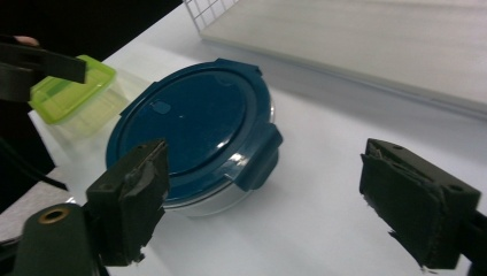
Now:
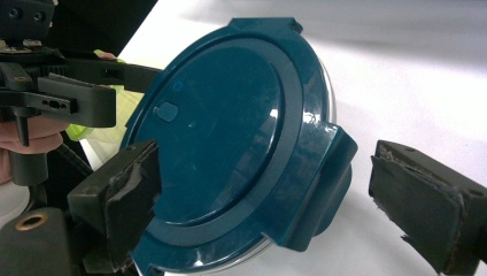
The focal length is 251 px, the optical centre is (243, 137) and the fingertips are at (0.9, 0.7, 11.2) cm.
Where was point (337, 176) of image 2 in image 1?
[269, 153]
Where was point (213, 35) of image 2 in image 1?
[202, 64]
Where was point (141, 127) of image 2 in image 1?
[136, 115]
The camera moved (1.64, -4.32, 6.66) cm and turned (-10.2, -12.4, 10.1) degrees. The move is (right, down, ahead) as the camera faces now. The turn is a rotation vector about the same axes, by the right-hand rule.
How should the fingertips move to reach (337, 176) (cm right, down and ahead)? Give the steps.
Same point in image 1: (269, 153)
Lens distortion: small
Without the rotation = (269, 153) rotated by (10.2, 12.4, -10.1) degrees = (325, 98)
Parallax in y = 98 - 176 = -78 px
Pixels from centre = 98 - 137 = -39 px
Depth = (focal length * move down - pixels from centre * move ahead) / parallax = (251 * (-4.32) - (-39) * 6.66) / (-78) = (-1084.32 - (-259.74)) / (-78) = -824.58 / (-78) = 10.6 cm
Right of the camera = (x - centre x) * depth / focal length = (337 - 243) * 10.6 / 251 = 4.0 cm
Down from the camera = (y - centre y) * depth / focal length = (176 - 137) * 10.6 / 251 = 1.6 cm
From the fingertips = (right, down, depth) - fingertips = (4.0, 1.6, 10.6) - (0.9, 0.7, 11.2) = (3.1, 0.9, -0.6) cm
Would closing now pinch that exact spot? maybe
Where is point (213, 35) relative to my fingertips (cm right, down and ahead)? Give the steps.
Same point in image 1: (202, 64)
Lens distortion: small
Without the rotation = (202, 64) rotated by (10.2, 12.4, -10.1) degrees = (239, 18)
Parallax in x = 239 - 213 = 26 px
Pixels from centre = 239 - 243 = -4 px
Depth = (focal length * move right - pixels from centre * move ahead) / parallax = (251 * 1.64 - (-4) * 6.66) / 26 = (411.64 - (-26.64)) / 26 = 438.28 / 26 = 16.9 cm
Right of the camera = (x - centre x) * depth / focal length = (213 - 243) * 16.9 / 251 = -2.0 cm
Down from the camera = (y - centre y) * depth / focal length = (35 - 137) * 16.9 / 251 = -6.9 cm
From the fingertips = (right, down, depth) - fingertips = (-2.0, -6.9, 16.9) - (0.9, 0.7, 11.2) = (-2.9, -7.6, 5.7) cm
Would closing now pinch that exact spot? no
